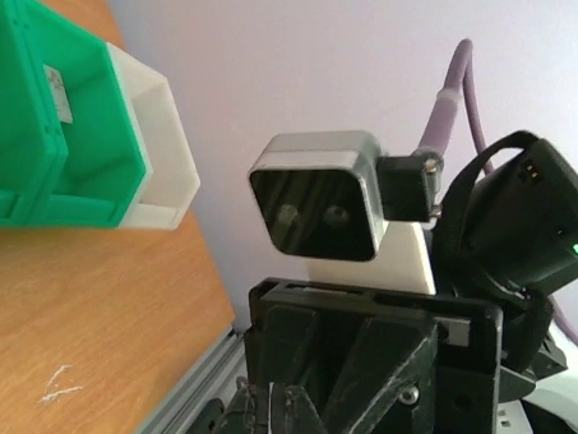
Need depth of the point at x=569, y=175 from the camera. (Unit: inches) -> Roughly 8.5 in
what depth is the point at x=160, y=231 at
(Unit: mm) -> Roughly 619 mm
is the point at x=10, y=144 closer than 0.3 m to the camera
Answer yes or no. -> No
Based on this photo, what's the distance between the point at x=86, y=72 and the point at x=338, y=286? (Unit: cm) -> Roughly 39.5 cm
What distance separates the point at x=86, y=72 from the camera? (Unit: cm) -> Roughly 48.3 cm
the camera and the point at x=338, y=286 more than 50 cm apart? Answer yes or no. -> No
